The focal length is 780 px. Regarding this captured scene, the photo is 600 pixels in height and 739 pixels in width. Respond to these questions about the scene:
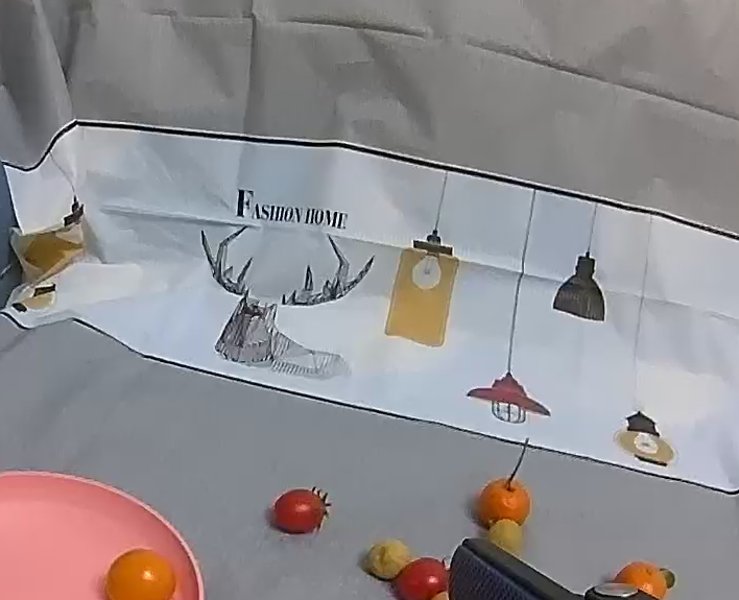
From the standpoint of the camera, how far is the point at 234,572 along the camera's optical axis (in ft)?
1.51

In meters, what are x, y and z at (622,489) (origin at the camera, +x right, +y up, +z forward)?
(0.216, -0.152, 0.618)

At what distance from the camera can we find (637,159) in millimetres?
792

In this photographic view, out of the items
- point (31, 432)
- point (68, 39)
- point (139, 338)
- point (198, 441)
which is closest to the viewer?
point (31, 432)

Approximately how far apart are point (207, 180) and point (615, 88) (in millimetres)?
441

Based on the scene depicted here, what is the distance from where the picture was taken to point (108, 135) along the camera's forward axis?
29.82 inches

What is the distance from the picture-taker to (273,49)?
2.488ft

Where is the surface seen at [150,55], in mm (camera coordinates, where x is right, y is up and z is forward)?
(-214, 253, 753)

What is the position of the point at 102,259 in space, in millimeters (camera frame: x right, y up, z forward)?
(-279, 45, 790)

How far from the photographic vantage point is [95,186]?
76.8 centimetres

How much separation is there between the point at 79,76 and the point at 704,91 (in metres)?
0.66

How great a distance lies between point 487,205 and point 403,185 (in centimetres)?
8.9

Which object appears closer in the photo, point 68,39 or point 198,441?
point 198,441

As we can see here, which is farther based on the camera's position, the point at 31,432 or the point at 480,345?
the point at 480,345

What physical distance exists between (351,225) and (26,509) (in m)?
0.44

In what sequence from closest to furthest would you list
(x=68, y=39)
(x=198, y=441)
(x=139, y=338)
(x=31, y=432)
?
(x=31, y=432) < (x=198, y=441) < (x=139, y=338) < (x=68, y=39)

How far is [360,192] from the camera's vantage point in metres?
0.78

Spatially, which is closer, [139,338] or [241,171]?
[139,338]

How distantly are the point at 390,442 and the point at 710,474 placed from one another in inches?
12.03

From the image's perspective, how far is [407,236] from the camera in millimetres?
790

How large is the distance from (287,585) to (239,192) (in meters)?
0.45

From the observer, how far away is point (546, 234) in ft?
2.62

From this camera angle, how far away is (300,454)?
1.930 ft
